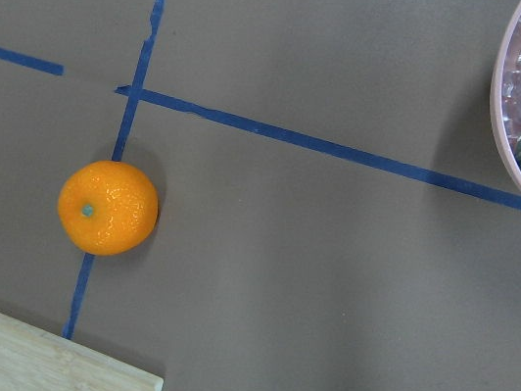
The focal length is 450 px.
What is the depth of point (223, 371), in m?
0.380
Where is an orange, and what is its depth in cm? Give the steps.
Position in the image: (109, 200)
Endpoints: (87, 165), (129, 248)
Apparent size = sqrt((129 - 87)**2 + (248 - 165)**2) = 93 px
Real size ~ 7.2 cm
Depth = focal length * real size / apparent size = 450 * 7.2 / 93 = 34.8 cm
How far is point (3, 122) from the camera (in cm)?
41.6
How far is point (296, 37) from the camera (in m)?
0.366
